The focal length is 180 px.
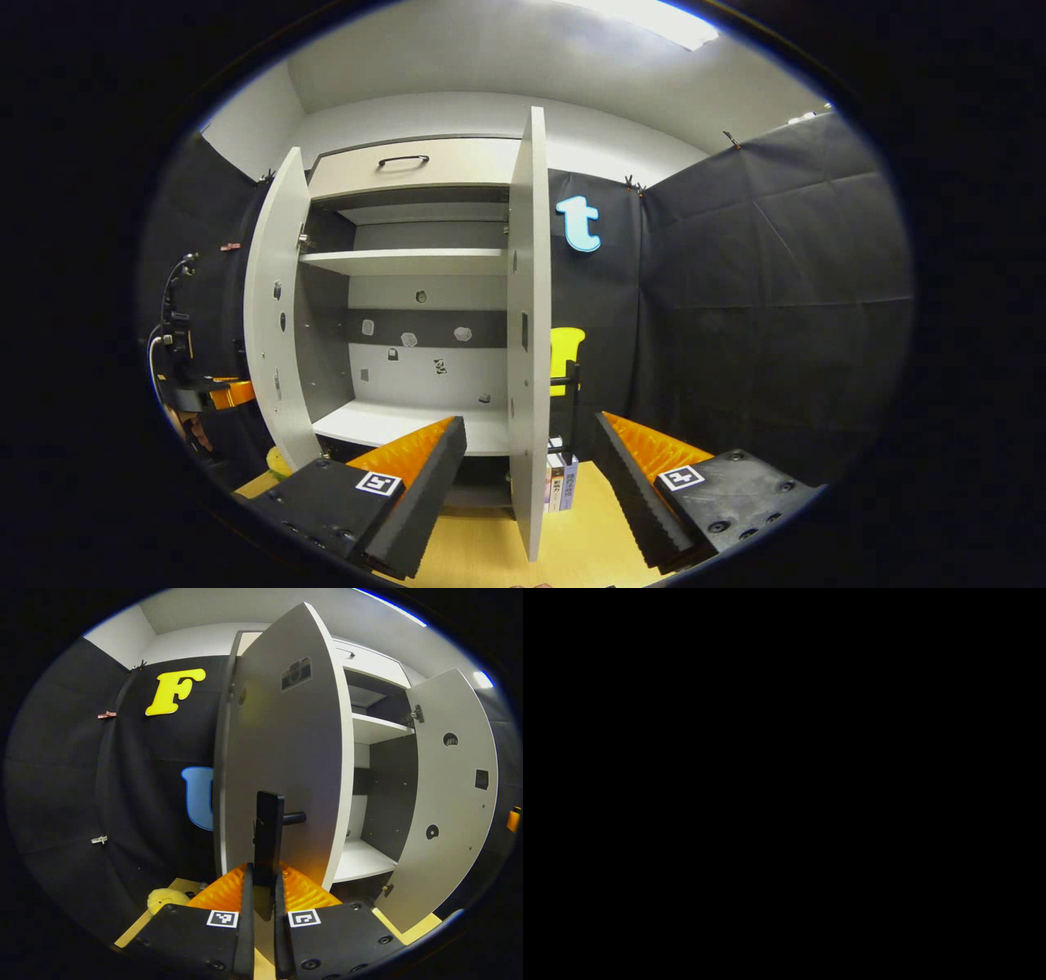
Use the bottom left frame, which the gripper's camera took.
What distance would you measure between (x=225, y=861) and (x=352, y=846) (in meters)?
0.505

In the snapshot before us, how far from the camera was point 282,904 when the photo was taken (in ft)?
0.241

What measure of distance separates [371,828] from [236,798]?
1.923 feet

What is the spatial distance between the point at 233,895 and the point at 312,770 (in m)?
0.116

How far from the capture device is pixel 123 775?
2.164ft

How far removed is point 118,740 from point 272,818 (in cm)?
95.0

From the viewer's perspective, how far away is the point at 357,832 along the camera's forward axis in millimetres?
645

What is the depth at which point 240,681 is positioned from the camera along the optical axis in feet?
0.918

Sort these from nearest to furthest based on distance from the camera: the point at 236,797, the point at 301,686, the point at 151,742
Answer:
1. the point at 301,686
2. the point at 236,797
3. the point at 151,742

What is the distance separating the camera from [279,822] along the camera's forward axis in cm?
10.2

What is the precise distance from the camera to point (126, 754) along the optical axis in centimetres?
65.6

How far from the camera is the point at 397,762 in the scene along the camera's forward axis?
43.8 centimetres

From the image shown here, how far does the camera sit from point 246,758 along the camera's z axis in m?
0.247

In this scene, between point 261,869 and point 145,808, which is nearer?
point 261,869

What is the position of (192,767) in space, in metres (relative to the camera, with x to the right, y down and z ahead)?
(-0.293, -0.083, 0.693)

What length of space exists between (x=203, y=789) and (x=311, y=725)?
25.18 inches

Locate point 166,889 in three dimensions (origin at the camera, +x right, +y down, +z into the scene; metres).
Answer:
(-0.395, 0.497, 0.519)

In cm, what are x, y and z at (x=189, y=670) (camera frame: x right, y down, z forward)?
(-37.2, -67.3, 67.0)

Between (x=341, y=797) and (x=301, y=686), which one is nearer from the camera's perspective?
(x=341, y=797)

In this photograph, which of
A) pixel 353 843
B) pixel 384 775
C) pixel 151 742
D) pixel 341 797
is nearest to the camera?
pixel 341 797

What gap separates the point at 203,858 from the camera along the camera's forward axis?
72.2cm

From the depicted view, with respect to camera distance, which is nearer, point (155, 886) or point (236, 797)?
point (236, 797)

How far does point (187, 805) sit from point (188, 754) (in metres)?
0.251
